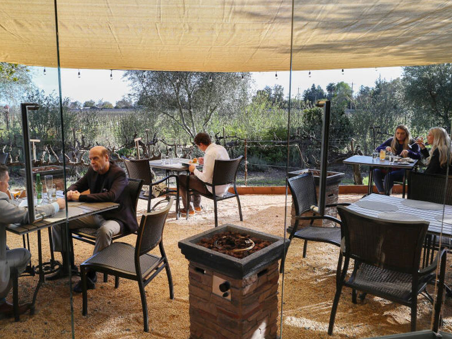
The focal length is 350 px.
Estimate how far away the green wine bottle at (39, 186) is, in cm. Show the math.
Endpoints: (38, 172), (40, 203)
True span ≈ 13.3 cm
Apparent span = √((40 - 38)² + (203 - 172)²) = 31 px
Depth = focal length × true span / apparent span = 350 × 13.3 / 31 = 150.2 cm
